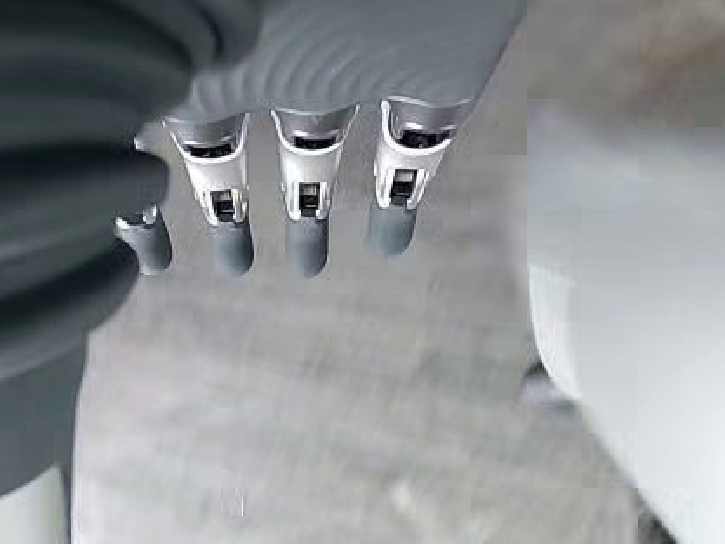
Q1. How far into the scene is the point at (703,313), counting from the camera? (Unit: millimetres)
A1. about 119 mm

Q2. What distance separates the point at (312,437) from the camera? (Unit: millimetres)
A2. about 836 mm

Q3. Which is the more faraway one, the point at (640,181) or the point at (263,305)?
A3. the point at (263,305)

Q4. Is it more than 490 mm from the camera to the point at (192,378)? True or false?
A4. true

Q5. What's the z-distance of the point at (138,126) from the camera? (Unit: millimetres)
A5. about 72 mm

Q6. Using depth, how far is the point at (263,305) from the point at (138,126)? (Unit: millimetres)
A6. about 749 mm

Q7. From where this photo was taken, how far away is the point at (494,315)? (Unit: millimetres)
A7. about 691 mm

